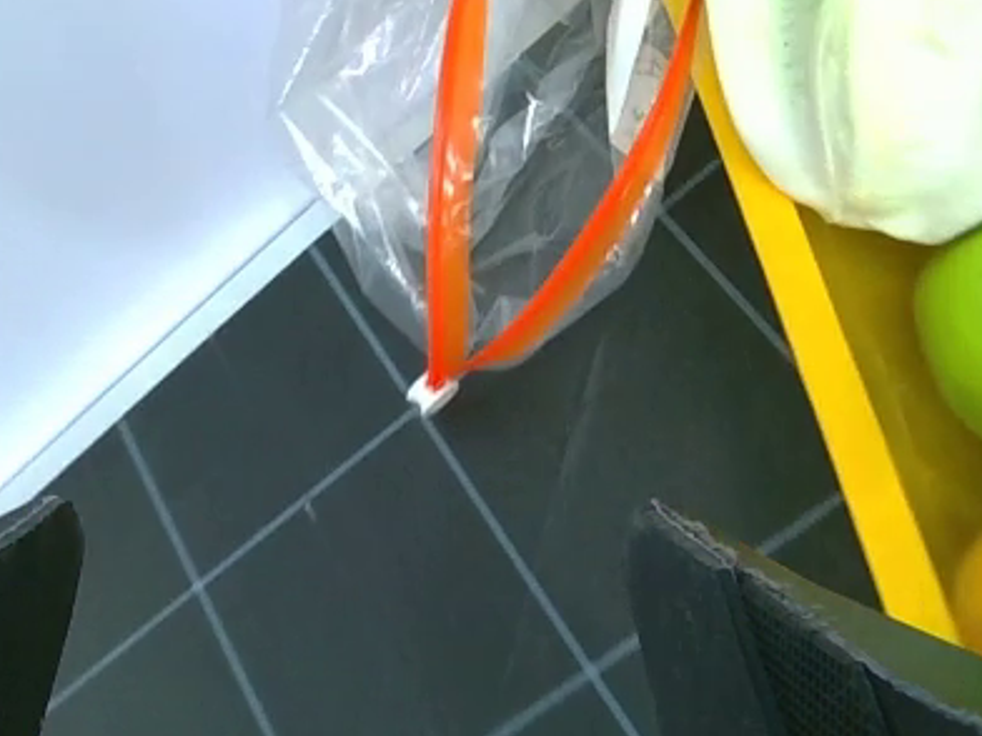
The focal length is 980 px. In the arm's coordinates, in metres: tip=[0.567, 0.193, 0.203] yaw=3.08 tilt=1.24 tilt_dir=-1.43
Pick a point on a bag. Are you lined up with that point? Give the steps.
Bag: pixel (459, 51)
Where the gripper would land if lowered straight down: (646, 634)
Offset right in the picture ≈ -0.020 m
Offset up in the picture ≈ 0.159 m
Picture right, in the arm's axes = (cos(yaw), sin(yaw)) = (cos(3.08), sin(3.08)) = (-0.998, 0.062)
Picture up, in the arm's axes = (-sin(yaw), cos(yaw)) = (-0.062, -0.998)
Move = offset right · picture right + offset up · picture up = -0.020 · (-0.998, 0.062) + 0.159 · (-0.062, -0.998) = (0.010, -0.160) m
New position = tip + move = (0.567, 0.193) + (0.010, -0.160) = (0.577, 0.033) m
Length of the move = √(0.010² + (-0.160)²) = 0.160 m
Lined up (within 0.02 m)? 0.160 ≥ 0.02, so no
